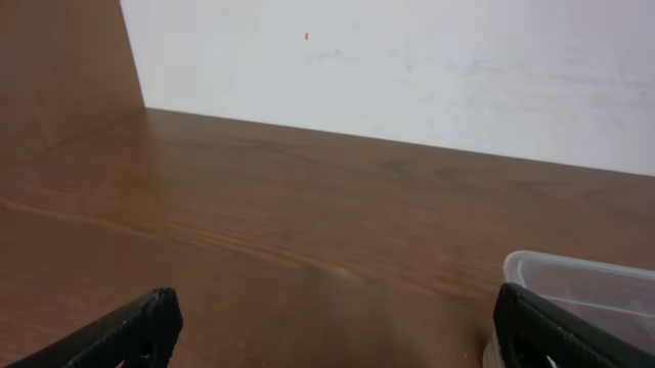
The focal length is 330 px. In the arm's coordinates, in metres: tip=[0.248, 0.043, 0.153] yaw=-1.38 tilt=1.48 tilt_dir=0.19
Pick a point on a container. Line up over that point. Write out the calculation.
Container: pixel (604, 291)
Going straight down, the gripper lands: below the image
Gap right in the image ≈ 0.183 m
Gap up in the image ≈ 0.082 m
Image right, in the arm's axes = (cos(yaw), sin(yaw)) = (cos(-1.38), sin(-1.38)) = (0.190, -0.982)
Image up, in the arm's axes = (-sin(yaw), cos(yaw)) = (0.982, 0.190)
Move = gap right × image right + gap up × image up = 0.183 × (0.190, -0.982) + 0.082 × (0.982, 0.190) = (0.115, -0.164) m
Target = tip + move = (0.248, 0.043) + (0.115, -0.164) = (0.363, -0.121) m
Length of the move = √(0.115² + (-0.164)²) = 0.200 m
Lined up before moving (within 0.02 m)? 0.200 ≥ 0.02, so no
